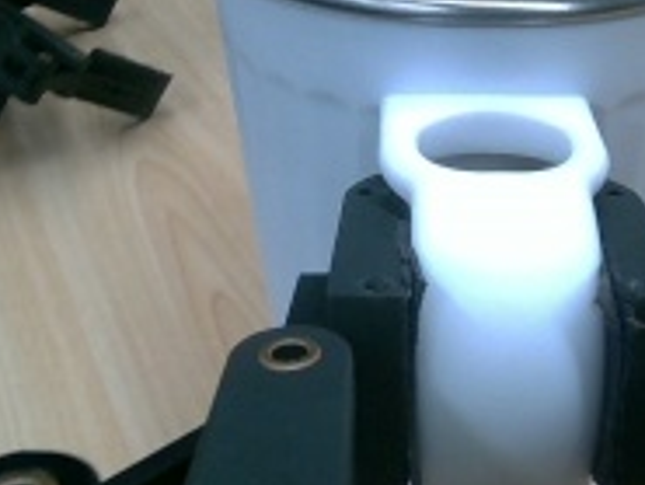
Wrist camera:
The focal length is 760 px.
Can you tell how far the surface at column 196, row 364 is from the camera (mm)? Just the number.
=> 272
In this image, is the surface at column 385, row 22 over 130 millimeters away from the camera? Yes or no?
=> No
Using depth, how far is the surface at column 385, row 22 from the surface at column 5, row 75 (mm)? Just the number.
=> 255
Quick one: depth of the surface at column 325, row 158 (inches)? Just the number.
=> 4.9
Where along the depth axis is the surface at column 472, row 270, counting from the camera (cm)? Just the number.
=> 7.8
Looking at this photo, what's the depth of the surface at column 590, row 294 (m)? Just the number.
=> 0.077
